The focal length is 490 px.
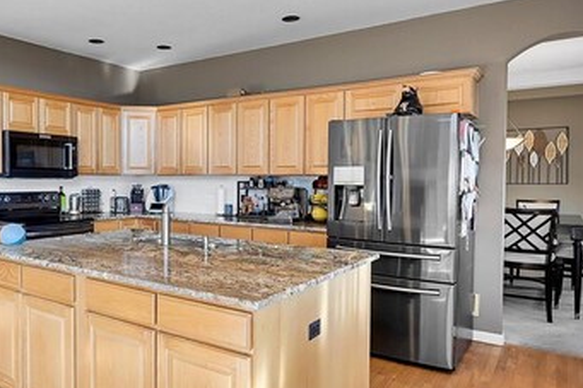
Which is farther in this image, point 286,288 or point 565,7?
point 565,7

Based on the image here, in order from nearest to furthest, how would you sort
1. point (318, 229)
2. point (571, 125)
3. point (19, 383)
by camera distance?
point (19, 383) < point (318, 229) < point (571, 125)

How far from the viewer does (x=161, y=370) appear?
193 cm

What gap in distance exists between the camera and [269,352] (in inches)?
70.9

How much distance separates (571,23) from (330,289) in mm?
3053

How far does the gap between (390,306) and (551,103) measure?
6.06 m

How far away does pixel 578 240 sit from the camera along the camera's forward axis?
5456mm

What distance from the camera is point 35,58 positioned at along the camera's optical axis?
15.9ft

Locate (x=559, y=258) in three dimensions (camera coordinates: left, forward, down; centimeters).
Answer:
(-271, 565, 67)

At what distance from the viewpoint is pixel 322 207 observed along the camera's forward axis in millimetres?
4710

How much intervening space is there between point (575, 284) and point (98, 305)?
507 cm

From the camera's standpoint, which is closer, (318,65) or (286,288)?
(286,288)

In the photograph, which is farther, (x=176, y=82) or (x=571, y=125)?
(x=571, y=125)

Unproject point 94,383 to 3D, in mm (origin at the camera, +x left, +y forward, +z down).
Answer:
(915, 2143, 883)

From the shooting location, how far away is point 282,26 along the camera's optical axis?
182 inches

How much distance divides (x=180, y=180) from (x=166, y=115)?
83cm

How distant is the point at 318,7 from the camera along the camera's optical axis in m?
4.14

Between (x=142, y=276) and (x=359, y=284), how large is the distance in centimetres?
115

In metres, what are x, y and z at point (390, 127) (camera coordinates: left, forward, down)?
(-0.69, 3.77, -0.49)

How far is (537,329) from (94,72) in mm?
5303

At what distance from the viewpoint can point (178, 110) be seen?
5.44 m

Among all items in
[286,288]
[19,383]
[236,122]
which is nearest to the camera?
[286,288]

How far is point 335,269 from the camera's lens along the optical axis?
2.27 meters
